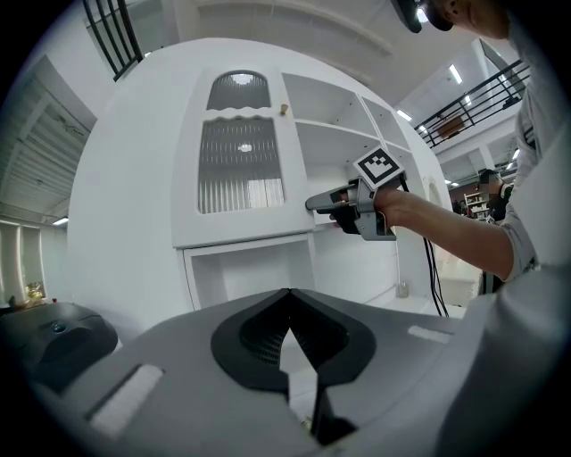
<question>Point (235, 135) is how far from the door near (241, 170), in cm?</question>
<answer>They're about 9.8cm apart.</answer>
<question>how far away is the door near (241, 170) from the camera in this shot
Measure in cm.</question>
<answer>It's 26.6cm away.</answer>
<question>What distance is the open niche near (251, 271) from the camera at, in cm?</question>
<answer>I'd estimate 48.9cm.</answer>
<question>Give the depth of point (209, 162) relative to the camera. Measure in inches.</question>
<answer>Estimated at 9.8in.</answer>
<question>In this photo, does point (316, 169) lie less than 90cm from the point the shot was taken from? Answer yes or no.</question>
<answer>yes</answer>
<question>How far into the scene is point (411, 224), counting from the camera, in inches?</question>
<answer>About 6.9in from the camera.</answer>
